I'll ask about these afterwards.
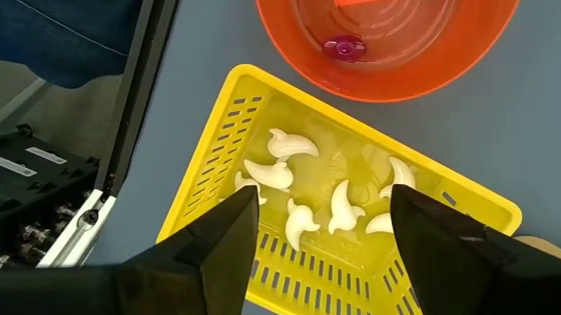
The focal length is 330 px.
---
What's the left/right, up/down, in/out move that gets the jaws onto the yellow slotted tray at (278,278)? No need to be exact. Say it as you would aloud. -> Left two centimetres, down nine centimetres, forward six centimetres
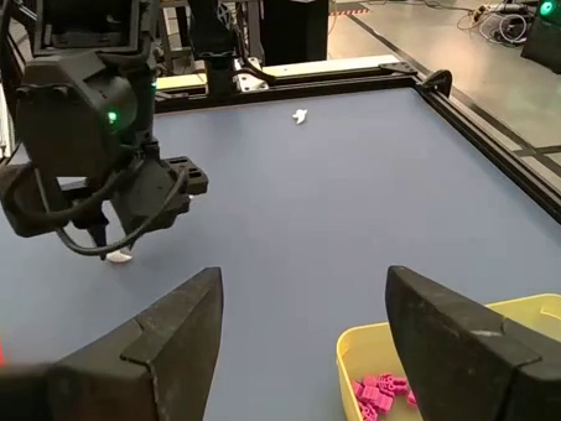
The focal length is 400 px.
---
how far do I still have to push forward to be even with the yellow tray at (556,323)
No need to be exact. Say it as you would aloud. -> Seventeen centimetres
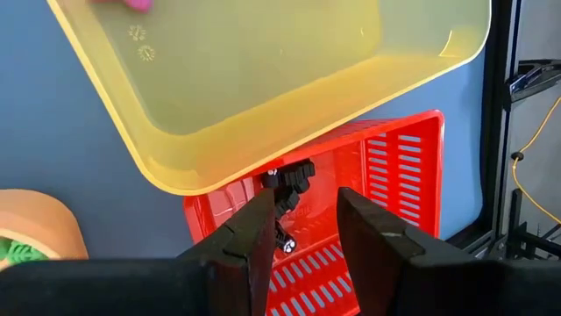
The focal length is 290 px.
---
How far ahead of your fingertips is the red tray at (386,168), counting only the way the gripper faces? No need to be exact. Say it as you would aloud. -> Ten centimetres
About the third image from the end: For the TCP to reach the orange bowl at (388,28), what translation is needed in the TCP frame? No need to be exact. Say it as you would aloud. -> Right four centimetres, up five centimetres, forward ten centimetres
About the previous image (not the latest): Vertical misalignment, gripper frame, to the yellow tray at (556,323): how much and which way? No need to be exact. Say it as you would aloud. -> Down thirteen centimetres
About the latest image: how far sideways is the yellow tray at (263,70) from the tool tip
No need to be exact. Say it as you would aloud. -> Left two centimetres
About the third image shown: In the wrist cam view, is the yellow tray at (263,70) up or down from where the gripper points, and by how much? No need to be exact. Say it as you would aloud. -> Up four centimetres
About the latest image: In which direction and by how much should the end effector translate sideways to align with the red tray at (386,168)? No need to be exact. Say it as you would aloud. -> Right seven centimetres
